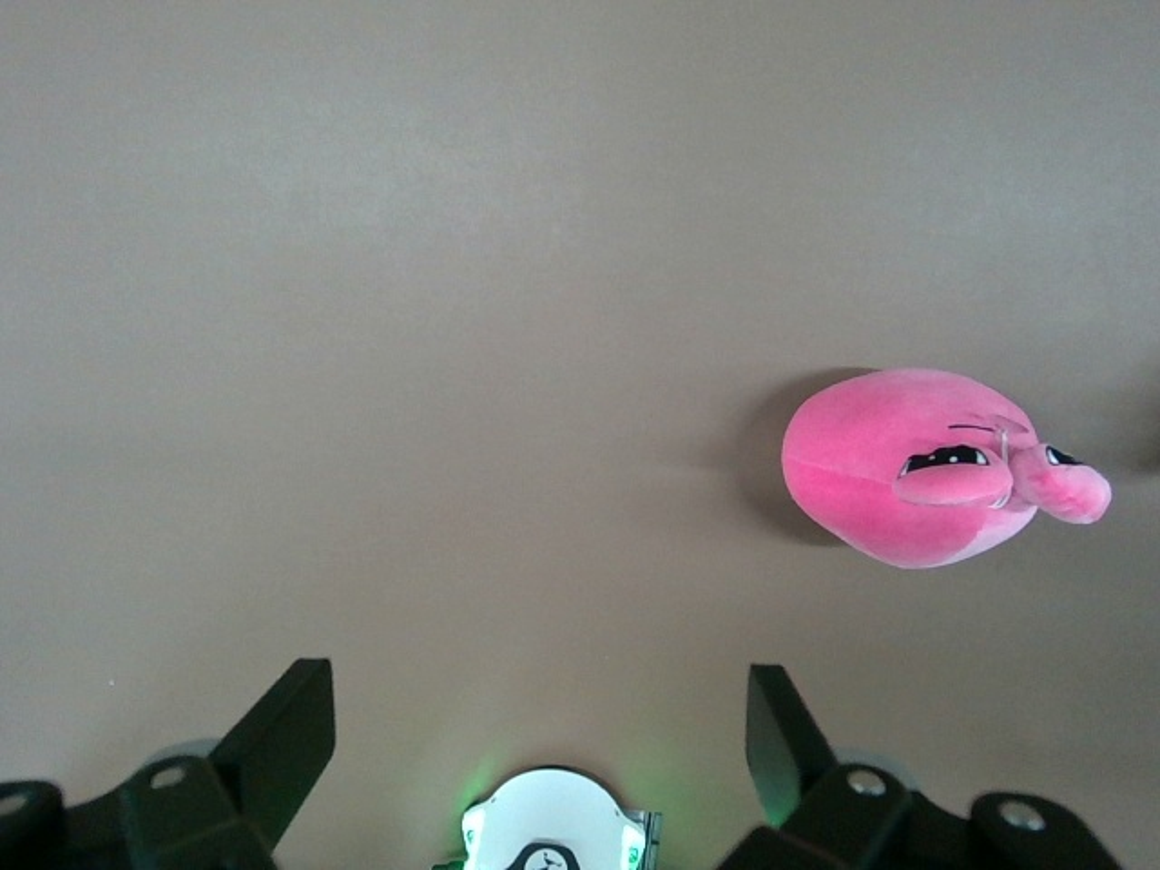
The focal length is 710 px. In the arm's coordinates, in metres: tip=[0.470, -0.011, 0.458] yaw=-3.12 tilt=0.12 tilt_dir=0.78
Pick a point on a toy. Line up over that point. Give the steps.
Toy: at (916, 463)
Where the gripper would land: (616, 428)
Error right in the picture ≈ 0.191 m
Error up in the picture ≈ -0.001 m
Picture right, in the arm's axes = (cos(yaw), sin(yaw)) = (cos(-3.12), sin(-3.12)) = (-1.000, -0.022)
Picture up, in the arm's axes = (-sin(yaw), cos(yaw)) = (0.022, -1.000)
Move = error right * picture right + error up * picture up = 0.191 * (-1.000, -0.022) + (-0.001) * (0.022, -1.000) = (-0.191, -0.003) m
Target = tip + move = (0.470, -0.011) + (-0.191, -0.003) = (0.279, -0.014) m
Length of the move = sqrt((-0.191)^2 + (-0.003)^2) = 0.191 m
Lined up already (within 0.02 m)? 0.191 >= 0.02, so no
